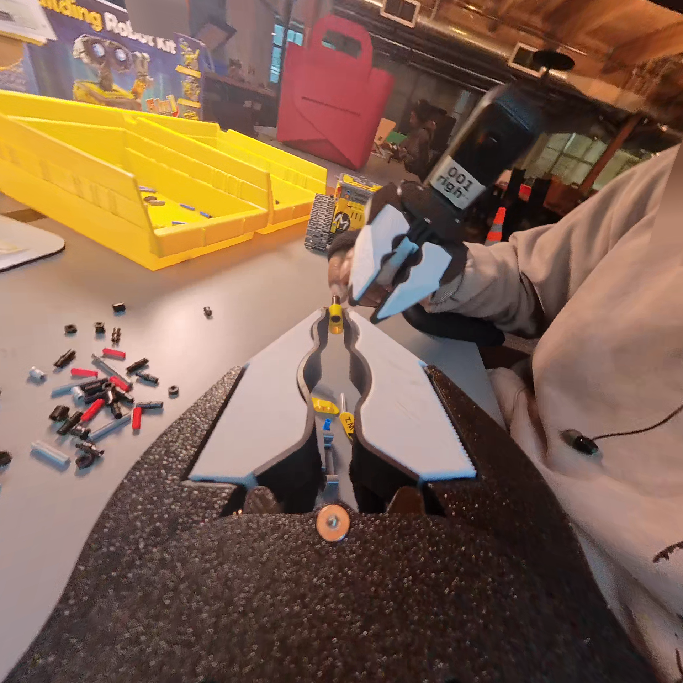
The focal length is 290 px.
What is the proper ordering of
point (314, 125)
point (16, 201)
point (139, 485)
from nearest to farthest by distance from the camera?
point (139, 485), point (16, 201), point (314, 125)

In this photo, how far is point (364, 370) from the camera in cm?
9.8

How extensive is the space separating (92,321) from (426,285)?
11.14 inches

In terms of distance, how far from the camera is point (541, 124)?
0.184m

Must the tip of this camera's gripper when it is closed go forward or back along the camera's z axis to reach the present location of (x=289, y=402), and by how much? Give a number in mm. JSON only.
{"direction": "back", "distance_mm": 70}

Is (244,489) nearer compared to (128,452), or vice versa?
(244,489)

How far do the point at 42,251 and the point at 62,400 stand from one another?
0.675 feet

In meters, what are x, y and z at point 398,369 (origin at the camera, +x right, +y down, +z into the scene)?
(0.019, 0.009, 0.096)

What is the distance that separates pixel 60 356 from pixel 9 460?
0.085m

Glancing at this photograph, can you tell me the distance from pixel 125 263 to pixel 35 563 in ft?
0.966

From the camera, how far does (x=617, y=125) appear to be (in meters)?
4.773

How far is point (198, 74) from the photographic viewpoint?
1.794 feet

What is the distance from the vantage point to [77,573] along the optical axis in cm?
11.2

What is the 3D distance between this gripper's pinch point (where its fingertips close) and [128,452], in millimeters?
161

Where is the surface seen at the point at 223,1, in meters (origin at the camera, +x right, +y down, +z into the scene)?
(-1.299, -3.748, 3.156)

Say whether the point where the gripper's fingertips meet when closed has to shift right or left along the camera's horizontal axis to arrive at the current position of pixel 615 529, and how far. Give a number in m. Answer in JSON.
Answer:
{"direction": "right", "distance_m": 0.166}

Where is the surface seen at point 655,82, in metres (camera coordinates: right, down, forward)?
(4.846, -3.990, 4.418)

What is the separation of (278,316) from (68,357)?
18.2 cm

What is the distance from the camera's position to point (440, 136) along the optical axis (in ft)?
13.857

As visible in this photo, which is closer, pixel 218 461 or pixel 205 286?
pixel 218 461

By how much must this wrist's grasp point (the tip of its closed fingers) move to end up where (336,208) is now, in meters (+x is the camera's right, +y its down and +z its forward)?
(-0.009, -0.218, 0.348)

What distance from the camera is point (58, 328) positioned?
23.5 cm

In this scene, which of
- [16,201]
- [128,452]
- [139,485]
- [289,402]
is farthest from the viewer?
[16,201]

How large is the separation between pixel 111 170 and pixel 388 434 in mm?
345

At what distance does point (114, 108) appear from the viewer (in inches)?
18.03

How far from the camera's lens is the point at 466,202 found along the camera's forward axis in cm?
24.6

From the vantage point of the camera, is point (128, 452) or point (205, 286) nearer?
point (128, 452)
